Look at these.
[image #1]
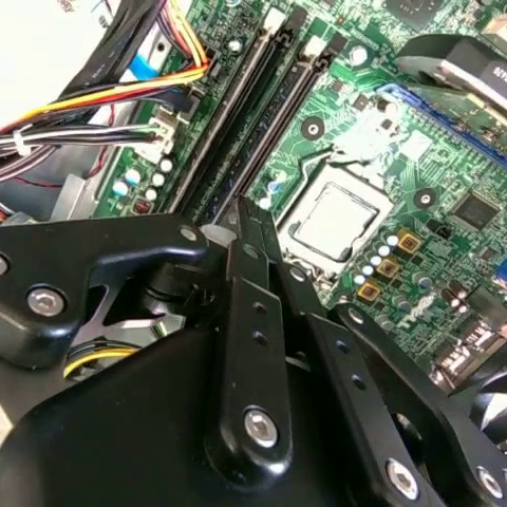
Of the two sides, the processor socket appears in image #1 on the right.
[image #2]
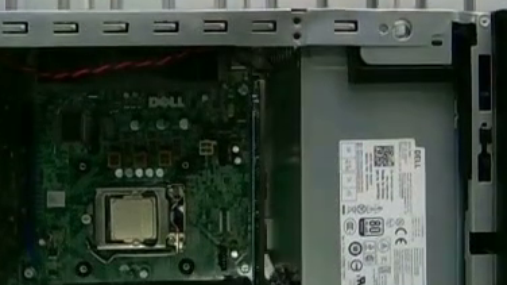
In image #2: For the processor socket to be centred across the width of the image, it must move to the right.
